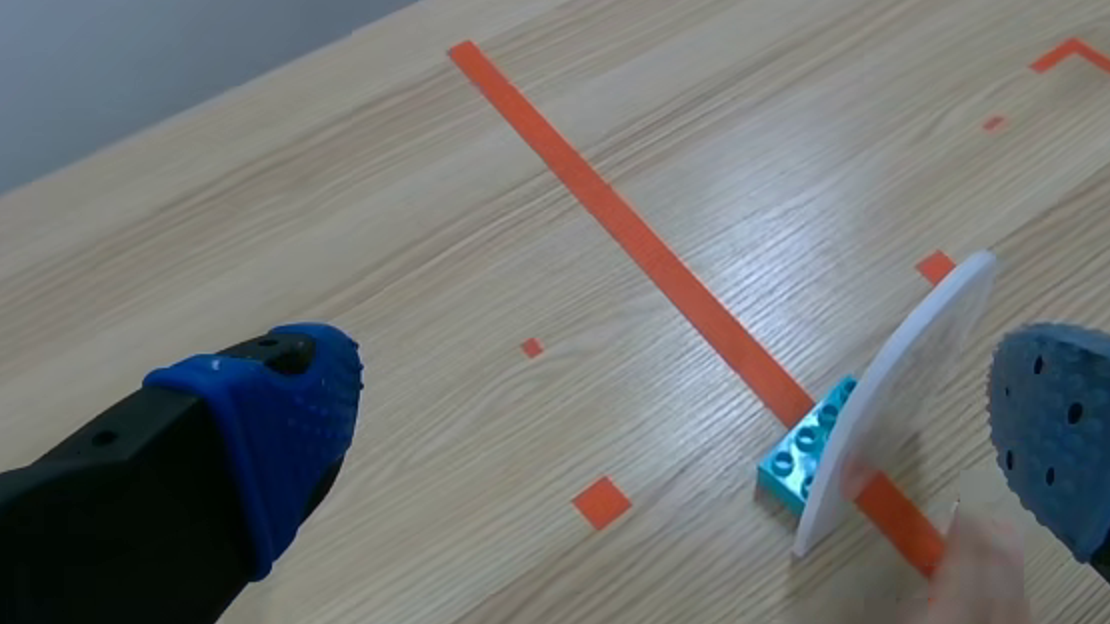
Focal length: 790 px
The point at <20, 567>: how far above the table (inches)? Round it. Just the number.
11
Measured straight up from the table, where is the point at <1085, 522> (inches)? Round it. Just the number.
10
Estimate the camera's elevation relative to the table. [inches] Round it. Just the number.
14
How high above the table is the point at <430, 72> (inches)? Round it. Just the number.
0
